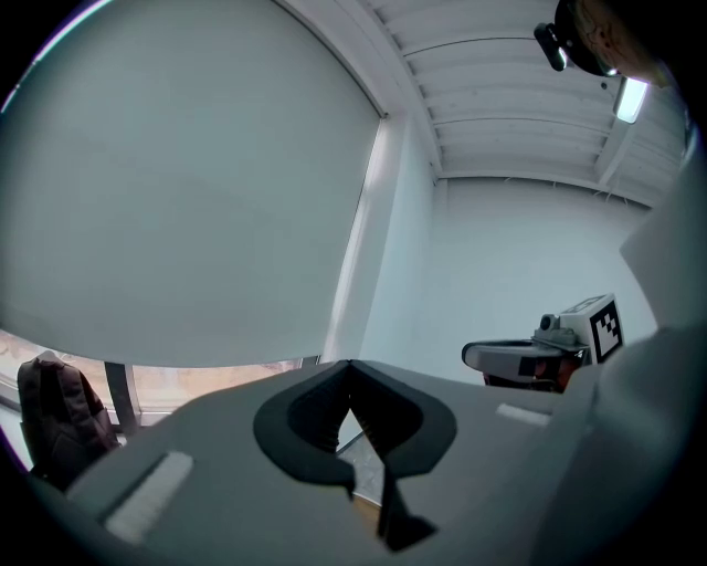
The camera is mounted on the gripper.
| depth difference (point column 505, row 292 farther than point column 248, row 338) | 666 mm. |
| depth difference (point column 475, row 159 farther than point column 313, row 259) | 674 mm. |
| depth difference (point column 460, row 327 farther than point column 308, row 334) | 585 mm. |
